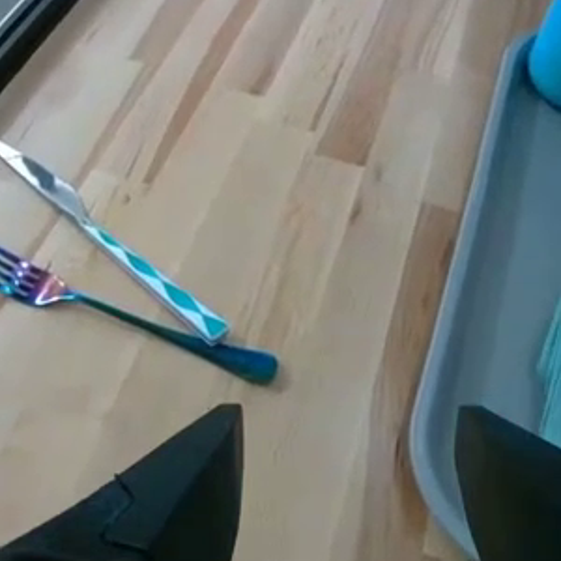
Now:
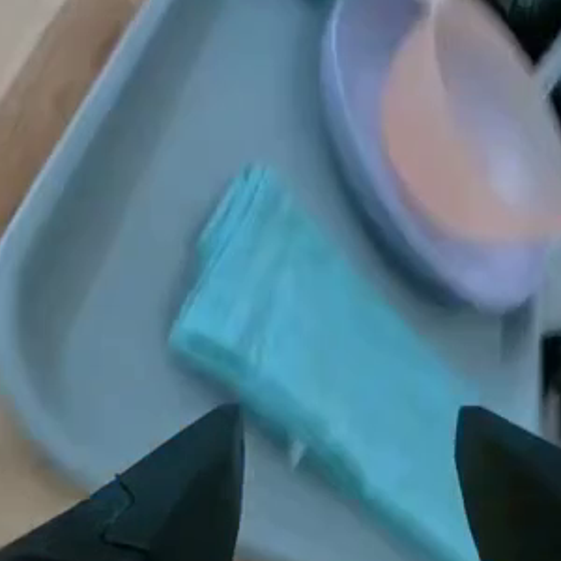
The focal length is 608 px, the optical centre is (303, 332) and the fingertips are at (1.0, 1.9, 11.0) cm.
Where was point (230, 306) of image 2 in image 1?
out of view
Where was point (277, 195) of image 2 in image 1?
out of view
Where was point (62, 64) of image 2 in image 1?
[423, 273]
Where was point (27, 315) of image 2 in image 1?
[436, 454]
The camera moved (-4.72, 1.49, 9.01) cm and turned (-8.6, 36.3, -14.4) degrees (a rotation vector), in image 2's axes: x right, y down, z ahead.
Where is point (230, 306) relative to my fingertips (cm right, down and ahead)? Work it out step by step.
Match in image 1: out of view, so can't triangulate
Depth by eye ≈ 28.4 cm
Right of the camera = (x - centre x) * depth / focal length = (230 - 303) * 28.4 / 608 = -3.4 cm
Down from the camera = (y - centre y) * depth / focal length = (306 - 332) * 28.4 / 608 = -1.2 cm
Offset = (right, down, depth) - fingertips = (-3.4, -1.2, 28.4) - (1.0, 1.9, 11.0) = (-4.4, -3.1, 17.4) cm
Between the fingers? no
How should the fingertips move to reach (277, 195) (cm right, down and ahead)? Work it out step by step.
Match in image 1: out of view, so can't triangulate
Depth by eye ≈ 33.4 cm
Right of the camera = (x - centre x) * depth / focal length = (277 - 303) * 33.4 / 608 = -1.4 cm
Down from the camera = (y - centre y) * depth / focal length = (195 - 332) * 33.4 / 608 = -7.5 cm
Offset = (right, down, depth) - fingertips = (-1.4, -7.5, 33.4) - (1.0, 1.9, 11.0) = (-2.4, -9.4, 22.4) cm
Between the fingers? no
